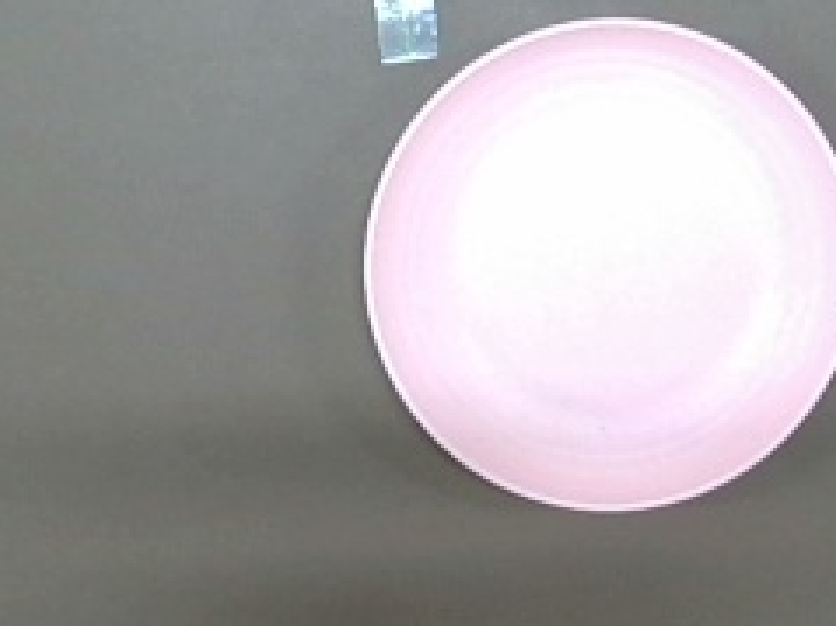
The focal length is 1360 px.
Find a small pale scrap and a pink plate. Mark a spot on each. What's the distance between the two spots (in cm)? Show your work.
Small pale scrap: pixel (404, 8), depth ≈ 55.5 cm
Pink plate: pixel (613, 222), depth ≈ 55.4 cm
Gap in the image plane ≈ 12.2 cm
Depth gap = 55.5 - 55.4 = 0.1 cm
Distance = √(gap in the image plane² + depth gap²) = √(12.2² + 0.1²) = 12.2 cm
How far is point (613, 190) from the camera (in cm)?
55.3
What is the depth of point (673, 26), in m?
0.54
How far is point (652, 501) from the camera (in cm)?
55.4
